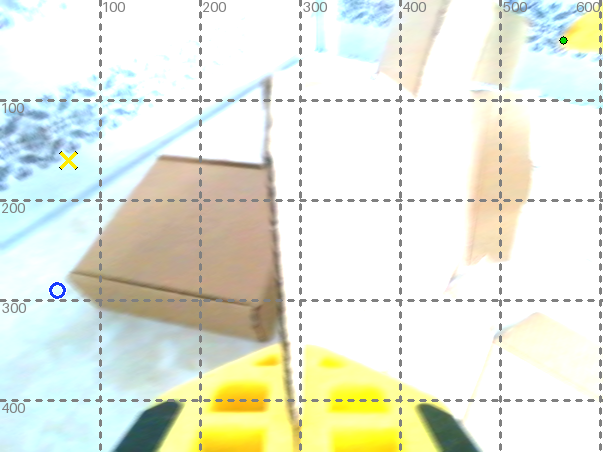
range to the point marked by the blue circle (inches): 13
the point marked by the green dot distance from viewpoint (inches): 6
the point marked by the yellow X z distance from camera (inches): 17
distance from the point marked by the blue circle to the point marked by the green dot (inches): 16
